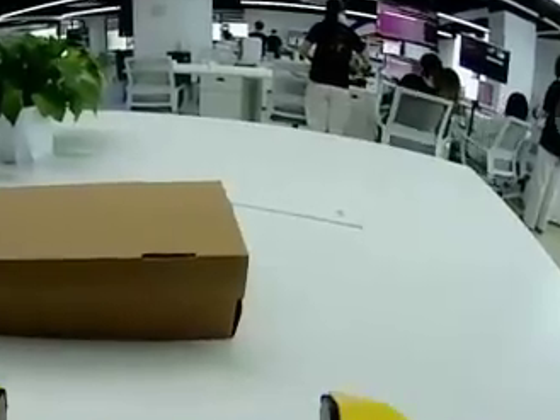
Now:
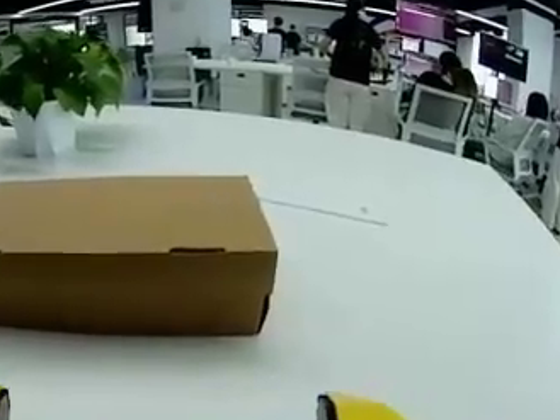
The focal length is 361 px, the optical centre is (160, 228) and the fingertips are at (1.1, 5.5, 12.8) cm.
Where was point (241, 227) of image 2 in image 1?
[214, 232]
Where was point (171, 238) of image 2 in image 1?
[144, 244]
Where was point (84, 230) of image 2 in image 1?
[59, 236]
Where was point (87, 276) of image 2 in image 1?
[63, 282]
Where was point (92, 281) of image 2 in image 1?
[68, 287]
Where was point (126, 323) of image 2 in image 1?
[103, 329]
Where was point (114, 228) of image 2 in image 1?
[89, 234]
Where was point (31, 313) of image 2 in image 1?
[10, 320]
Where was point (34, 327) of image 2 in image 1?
[14, 333]
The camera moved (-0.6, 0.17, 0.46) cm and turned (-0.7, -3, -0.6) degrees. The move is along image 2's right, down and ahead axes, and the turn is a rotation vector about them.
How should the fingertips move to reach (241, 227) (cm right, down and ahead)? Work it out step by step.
In image 1: (214, 232)
Lens distortion: small
Corrected for the turn = (214, 232) rotated by (0.7, 3, 0.6) degrees = (233, 228)
Disparity in x = 233 - 241 = -8 px, too small to triangulate
Estimated depth: about 28.9 cm
Right of the camera = (x - centre x) * depth / focal length = (241 - 160) * 28.9 / 361 = 6.5 cm
Down from the camera = (y - centre y) * depth / focal length = (227 - 228) * 28.9 / 361 = -0.1 cm
From the fingertips = (right, down, depth) - fingertips = (6.5, -0.1, 28.9) - (1.1, 5.5, 12.8) = (5.4, -5.6, 16.1) cm
Would the fingertips close on that exact spot? no
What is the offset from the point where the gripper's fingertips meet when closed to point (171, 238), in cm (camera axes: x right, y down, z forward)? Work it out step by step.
In image 1: (144, 244)
Lens distortion: small
Corrected for the turn = (144, 244) rotated by (0.7, 3, 0.6) degrees = (163, 239)
Disparity in x = 163 - 171 = -8 px, too small to triangulate
Estimated depth: about 27.9 cm
Right of the camera = (x - centre x) * depth / focal length = (171 - 160) * 27.9 / 361 = 0.9 cm
Down from the camera = (y - centre y) * depth / focal length = (238 - 228) * 27.9 / 361 = 0.8 cm
From the fingertips = (right, down, depth) - fingertips = (0.9, 0.8, 27.9) - (1.1, 5.5, 12.8) = (-0.2, -4.7, 15.1) cm
Would the fingertips close on that exact spot? no
